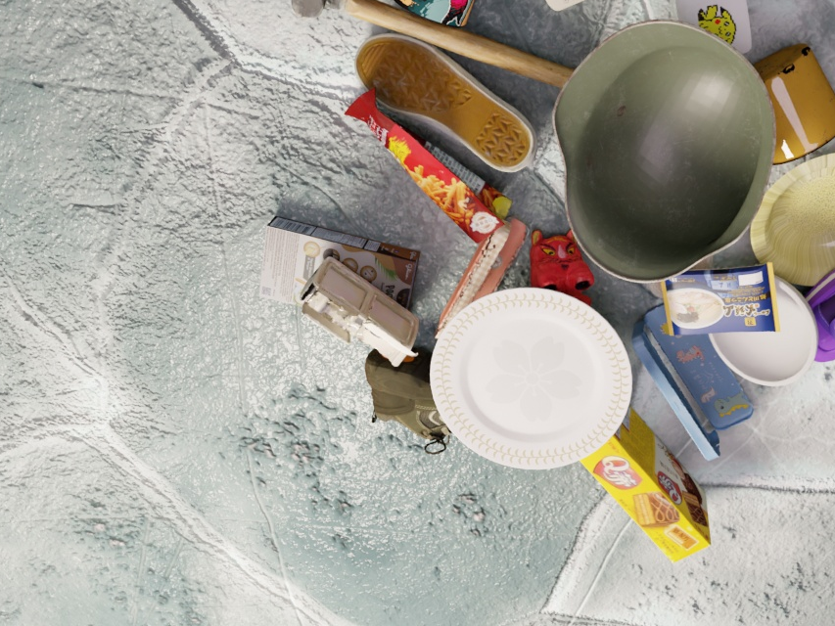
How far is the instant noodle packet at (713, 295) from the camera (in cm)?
106.5
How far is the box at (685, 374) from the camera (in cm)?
114.2
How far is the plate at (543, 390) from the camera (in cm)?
108.2
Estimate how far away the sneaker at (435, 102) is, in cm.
100.7
